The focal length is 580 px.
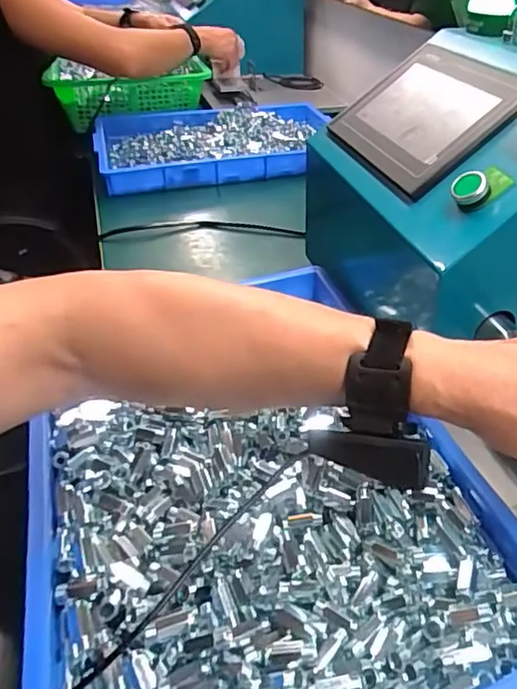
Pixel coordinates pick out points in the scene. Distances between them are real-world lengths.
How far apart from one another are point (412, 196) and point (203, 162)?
53.0cm

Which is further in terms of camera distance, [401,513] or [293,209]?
[293,209]

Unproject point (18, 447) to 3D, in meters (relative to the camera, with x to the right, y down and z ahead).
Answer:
(-0.511, 0.204, 1.458)

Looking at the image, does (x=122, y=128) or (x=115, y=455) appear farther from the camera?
(x=122, y=128)

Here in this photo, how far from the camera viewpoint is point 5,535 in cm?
140.7

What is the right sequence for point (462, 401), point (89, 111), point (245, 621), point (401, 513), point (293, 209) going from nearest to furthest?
point (462, 401), point (245, 621), point (401, 513), point (293, 209), point (89, 111)

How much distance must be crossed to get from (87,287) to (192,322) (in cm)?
7.0

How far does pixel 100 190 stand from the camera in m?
0.919

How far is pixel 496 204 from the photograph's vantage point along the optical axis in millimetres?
405

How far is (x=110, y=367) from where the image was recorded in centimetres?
35.9

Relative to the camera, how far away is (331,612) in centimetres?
38.4

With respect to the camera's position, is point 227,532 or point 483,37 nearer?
point 227,532

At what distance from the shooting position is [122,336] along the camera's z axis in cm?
34.3

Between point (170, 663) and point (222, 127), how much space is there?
0.888 m

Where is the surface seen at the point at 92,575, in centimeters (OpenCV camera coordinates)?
(-9.6, 13.5, 41.6)

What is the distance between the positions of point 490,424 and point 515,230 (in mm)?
210

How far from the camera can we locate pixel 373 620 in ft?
1.242

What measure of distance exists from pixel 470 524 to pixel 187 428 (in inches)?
8.99

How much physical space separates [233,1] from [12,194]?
68.6cm

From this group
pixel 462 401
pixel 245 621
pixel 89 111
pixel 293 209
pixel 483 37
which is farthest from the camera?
pixel 89 111

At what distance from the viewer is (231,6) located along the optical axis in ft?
4.407

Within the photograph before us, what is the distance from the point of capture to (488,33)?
52.2cm

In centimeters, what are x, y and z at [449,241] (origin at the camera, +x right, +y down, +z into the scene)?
(14.4, -7.7, 41.8)
